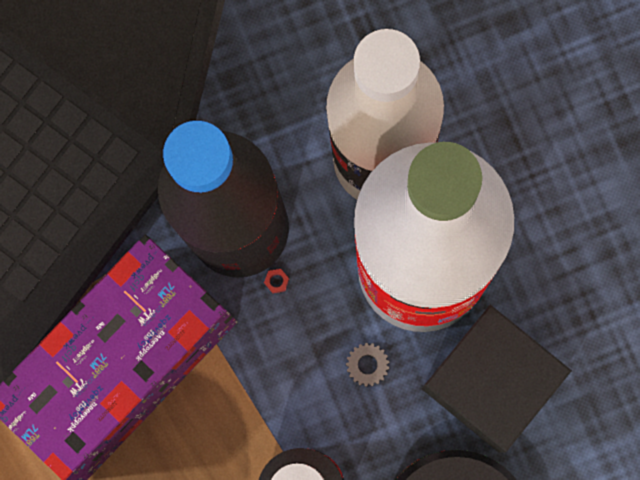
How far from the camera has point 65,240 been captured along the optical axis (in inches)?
36.79

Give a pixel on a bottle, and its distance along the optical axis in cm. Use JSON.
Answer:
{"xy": [380, 106], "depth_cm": 74.7}

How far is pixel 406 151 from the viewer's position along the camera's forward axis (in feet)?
2.468

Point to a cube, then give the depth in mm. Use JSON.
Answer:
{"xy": [496, 379], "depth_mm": 871}

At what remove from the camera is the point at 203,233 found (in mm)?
794

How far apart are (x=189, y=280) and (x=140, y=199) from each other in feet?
0.297

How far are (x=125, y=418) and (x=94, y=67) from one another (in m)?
0.204

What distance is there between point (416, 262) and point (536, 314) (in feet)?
0.749

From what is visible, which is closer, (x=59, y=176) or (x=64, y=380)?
(x=64, y=380)

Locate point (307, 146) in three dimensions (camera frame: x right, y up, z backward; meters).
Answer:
(-0.007, 0.056, -0.951)

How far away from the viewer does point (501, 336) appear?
0.874 m

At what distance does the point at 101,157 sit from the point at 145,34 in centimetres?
11.5

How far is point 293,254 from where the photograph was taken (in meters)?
0.943

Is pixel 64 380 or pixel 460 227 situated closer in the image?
pixel 460 227

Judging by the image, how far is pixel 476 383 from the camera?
871 millimetres

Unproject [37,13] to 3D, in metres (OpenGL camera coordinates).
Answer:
(-0.162, 0.130, -0.908)

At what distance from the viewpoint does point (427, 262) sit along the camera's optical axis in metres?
0.721

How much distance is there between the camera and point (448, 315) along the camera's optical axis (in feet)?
2.777
